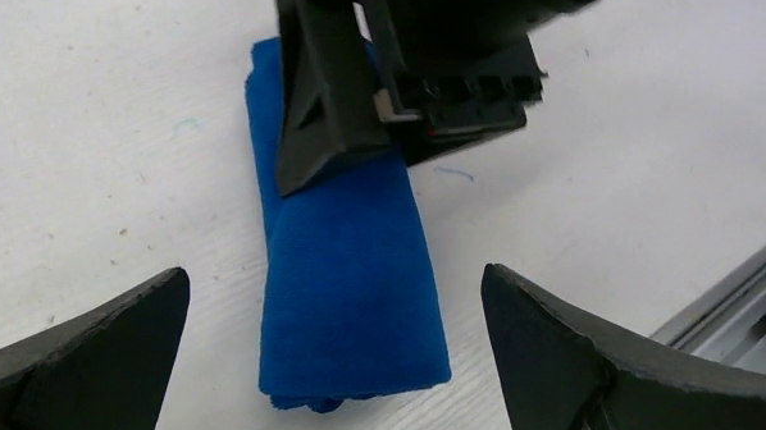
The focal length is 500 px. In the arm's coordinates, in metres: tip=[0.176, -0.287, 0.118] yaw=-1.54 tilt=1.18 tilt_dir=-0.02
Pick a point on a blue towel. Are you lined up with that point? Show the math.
Blue towel: at (351, 318)
Where the gripper would land if it went straight down: (325, 296)
Gap right in the image ≈ 0.011 m
Gap up in the image ≈ -0.008 m
Image right, in the arm's axes = (cos(yaw), sin(yaw)) = (cos(-1.54), sin(-1.54)) = (0.031, -1.000)
Image up, in the arm's axes = (-sin(yaw), cos(yaw)) = (1.000, 0.031)
Move = gap right * image right + gap up * image up = 0.011 * (0.031, -1.000) + (-0.008) * (1.000, 0.031) = (-0.008, -0.011) m
Goal = tip + move = (0.176, -0.287) + (-0.008, -0.011) = (0.168, -0.298) m
Distance to move = sqrt((-0.008)^2 + (-0.011)^2) = 0.014 m
Lined up (within 0.02 m)? 0.014 < 0.02, so yes
